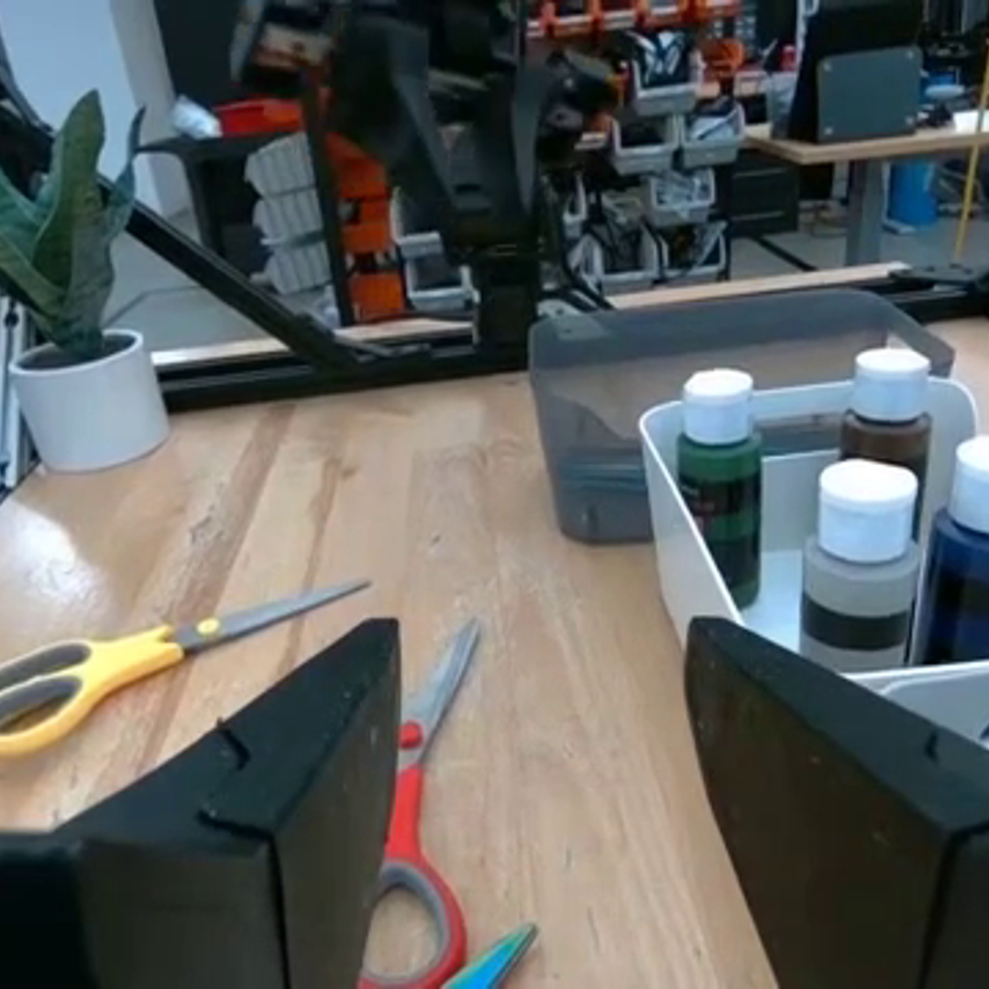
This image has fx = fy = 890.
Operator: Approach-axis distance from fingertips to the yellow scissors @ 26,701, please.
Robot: The yellow scissors @ 26,701 is 8.8in ahead.
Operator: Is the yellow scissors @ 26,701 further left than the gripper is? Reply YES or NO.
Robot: YES.
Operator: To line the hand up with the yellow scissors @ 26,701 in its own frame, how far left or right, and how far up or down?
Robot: It's 7.5in to the left and 6.1in down in the gripper's frame.
